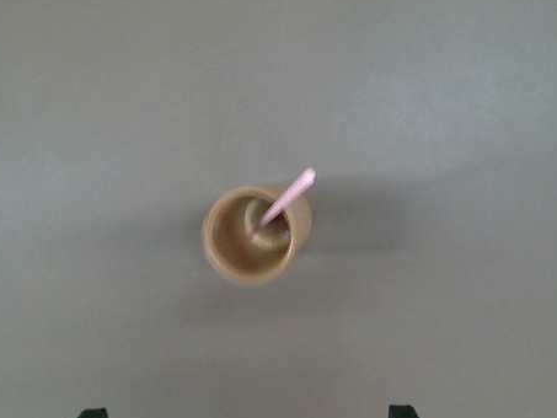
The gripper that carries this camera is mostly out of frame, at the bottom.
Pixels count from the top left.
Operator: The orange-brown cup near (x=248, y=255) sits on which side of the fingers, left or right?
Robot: Left, I think.
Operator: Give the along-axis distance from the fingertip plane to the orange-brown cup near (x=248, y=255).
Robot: 32.7 centimetres forward.
